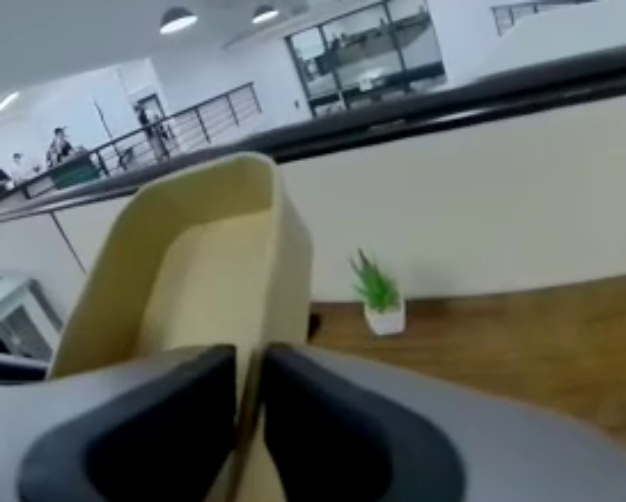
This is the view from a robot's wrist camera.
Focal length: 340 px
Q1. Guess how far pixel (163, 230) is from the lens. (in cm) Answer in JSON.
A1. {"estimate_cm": 17.7}

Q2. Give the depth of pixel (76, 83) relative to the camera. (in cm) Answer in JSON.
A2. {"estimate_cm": 450.2}

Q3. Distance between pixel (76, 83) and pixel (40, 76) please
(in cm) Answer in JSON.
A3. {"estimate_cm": 185.4}

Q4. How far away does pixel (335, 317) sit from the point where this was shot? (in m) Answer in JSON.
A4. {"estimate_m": 0.569}

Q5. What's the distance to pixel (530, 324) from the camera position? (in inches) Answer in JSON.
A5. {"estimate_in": 17.0}

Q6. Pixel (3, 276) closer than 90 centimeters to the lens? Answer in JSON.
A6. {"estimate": false}

